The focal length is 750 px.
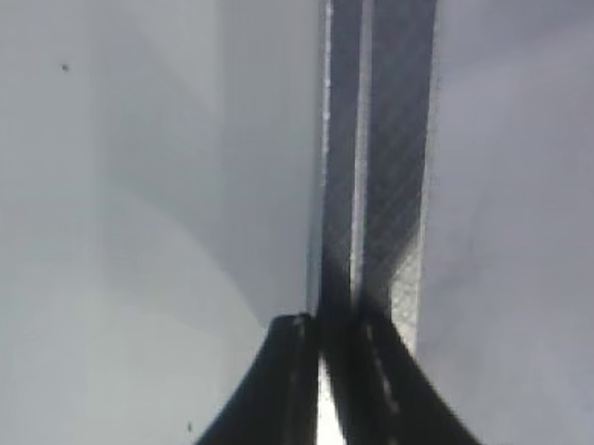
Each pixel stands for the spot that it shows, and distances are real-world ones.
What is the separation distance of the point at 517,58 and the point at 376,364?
0.051m

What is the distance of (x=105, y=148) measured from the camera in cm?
12.6

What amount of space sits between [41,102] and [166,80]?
2.1 centimetres

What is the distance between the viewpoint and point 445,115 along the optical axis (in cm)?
11.2

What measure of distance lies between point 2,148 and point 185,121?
3.0cm

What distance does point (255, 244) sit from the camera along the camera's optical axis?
0.129 m

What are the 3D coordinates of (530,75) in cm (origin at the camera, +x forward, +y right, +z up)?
(11.4, 3.6, 2.3)

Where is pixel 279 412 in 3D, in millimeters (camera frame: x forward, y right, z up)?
(89, -2, -22)

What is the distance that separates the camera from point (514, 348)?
0.133 m

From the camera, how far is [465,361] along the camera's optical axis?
133 millimetres

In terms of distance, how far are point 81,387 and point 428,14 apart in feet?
0.299

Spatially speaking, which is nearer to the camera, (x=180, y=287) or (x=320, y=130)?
(x=320, y=130)

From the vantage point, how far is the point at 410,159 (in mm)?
114

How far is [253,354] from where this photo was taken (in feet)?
0.459

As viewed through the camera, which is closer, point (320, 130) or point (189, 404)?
point (320, 130)

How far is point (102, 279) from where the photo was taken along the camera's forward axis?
0.440 ft

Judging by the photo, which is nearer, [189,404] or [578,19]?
[578,19]

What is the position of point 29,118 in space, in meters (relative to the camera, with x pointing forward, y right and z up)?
(0.124, -0.044, 0.017)

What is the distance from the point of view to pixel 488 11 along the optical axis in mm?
108

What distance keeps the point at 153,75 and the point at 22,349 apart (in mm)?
56

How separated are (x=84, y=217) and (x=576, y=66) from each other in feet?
0.278
